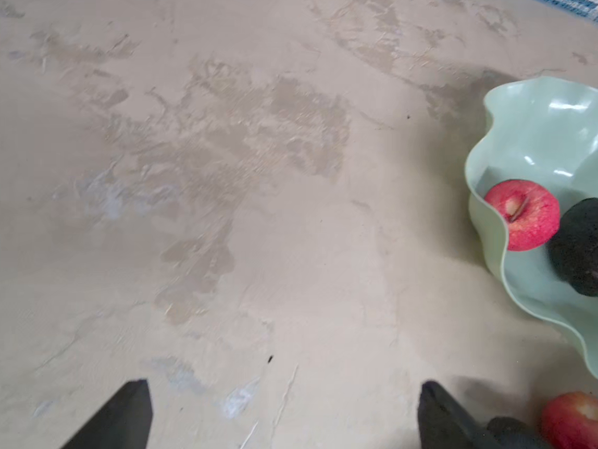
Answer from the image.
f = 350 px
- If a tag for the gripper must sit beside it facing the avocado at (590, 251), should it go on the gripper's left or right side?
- right
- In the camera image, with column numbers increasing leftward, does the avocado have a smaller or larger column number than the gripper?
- smaller
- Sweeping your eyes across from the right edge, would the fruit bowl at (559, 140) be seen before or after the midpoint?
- before
